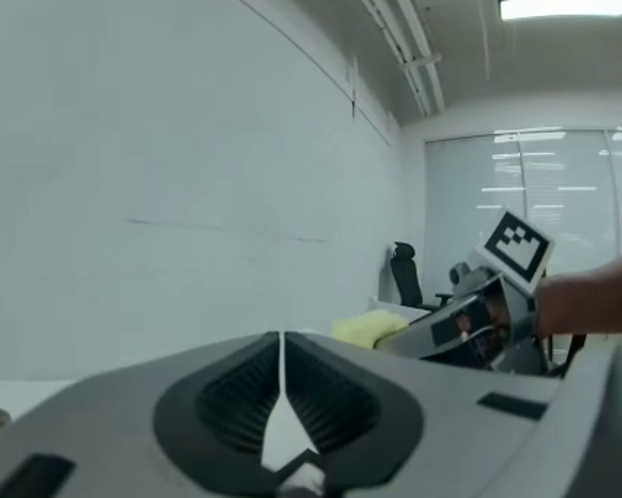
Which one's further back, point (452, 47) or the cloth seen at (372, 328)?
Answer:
Point (452, 47) is the more distant one.
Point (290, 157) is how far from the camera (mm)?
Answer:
Depth: 1010 millimeters.
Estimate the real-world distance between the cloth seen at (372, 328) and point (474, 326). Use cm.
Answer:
Roughly 8.9 centimeters.
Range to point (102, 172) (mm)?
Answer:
I'd say 416 millimeters.
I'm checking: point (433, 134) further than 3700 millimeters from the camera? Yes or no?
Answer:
no
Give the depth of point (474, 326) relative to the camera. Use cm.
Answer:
About 15.7 centimeters.
